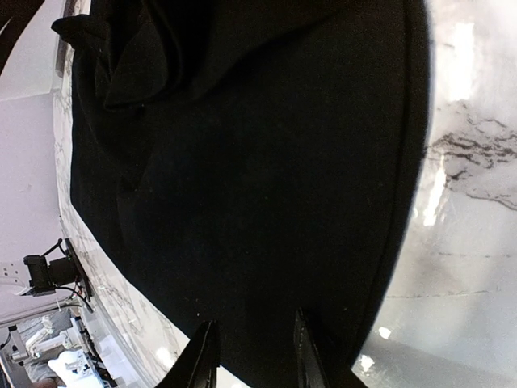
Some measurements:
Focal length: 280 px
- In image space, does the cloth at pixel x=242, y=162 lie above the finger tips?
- Yes.
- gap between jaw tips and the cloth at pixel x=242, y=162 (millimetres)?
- Around 62 millimetres.
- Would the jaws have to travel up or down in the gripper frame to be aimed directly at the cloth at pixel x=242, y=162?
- Up.
